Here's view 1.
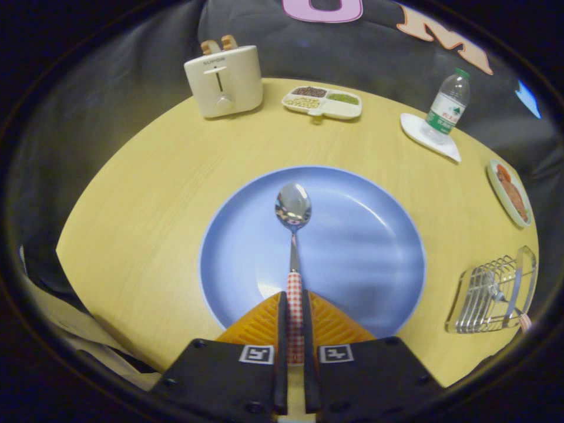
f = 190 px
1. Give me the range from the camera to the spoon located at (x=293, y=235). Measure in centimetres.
about 18.6 centimetres
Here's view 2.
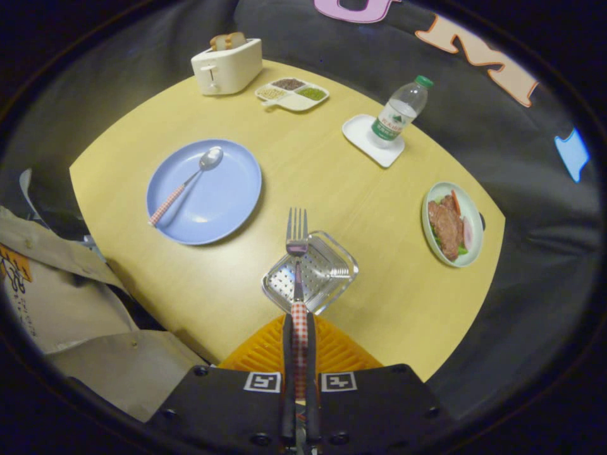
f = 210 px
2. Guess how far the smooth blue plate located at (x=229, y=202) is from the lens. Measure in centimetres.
about 32.9 centimetres
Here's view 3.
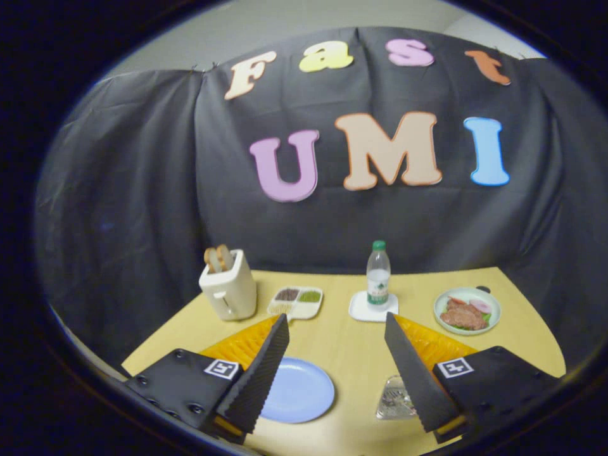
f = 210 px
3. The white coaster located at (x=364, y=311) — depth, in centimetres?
about 52.8 centimetres
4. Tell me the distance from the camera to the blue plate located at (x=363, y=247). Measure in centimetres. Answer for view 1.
about 17.5 centimetres
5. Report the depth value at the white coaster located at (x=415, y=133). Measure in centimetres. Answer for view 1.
about 29.2 centimetres
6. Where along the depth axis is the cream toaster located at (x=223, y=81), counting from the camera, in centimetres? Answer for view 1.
about 25.2 centimetres
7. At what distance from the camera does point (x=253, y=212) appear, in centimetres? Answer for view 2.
about 33.7 centimetres
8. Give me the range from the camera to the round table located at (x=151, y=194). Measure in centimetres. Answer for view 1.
about 24.8 centimetres
